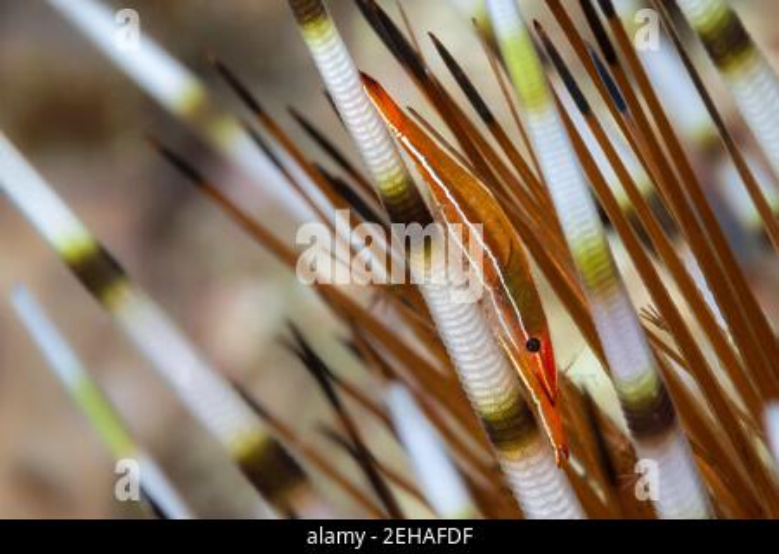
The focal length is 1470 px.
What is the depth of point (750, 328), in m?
0.07
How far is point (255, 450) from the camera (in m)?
0.06
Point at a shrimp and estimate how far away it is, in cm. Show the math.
Location: (494, 269)
Edge pixels: (362, 75), (566, 456)
Apparent size = √((566 − 362)² + (456 − 75)²) = 432 px
Physical size ≈ 1.9 cm
Distance = focal length × physical size / apparent size = 1470 × 1.9 / 432 = 6.5 cm
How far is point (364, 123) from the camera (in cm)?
5.7
